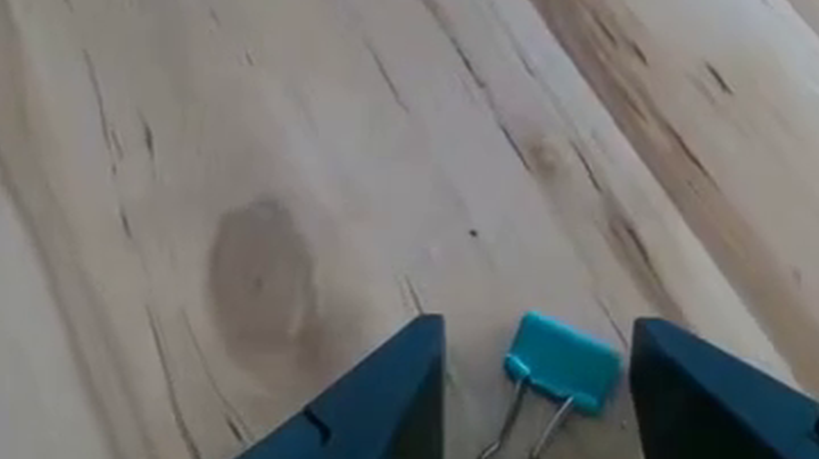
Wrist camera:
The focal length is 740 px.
The range from the camera to the tiny teal binder clip is 4.3 inches.
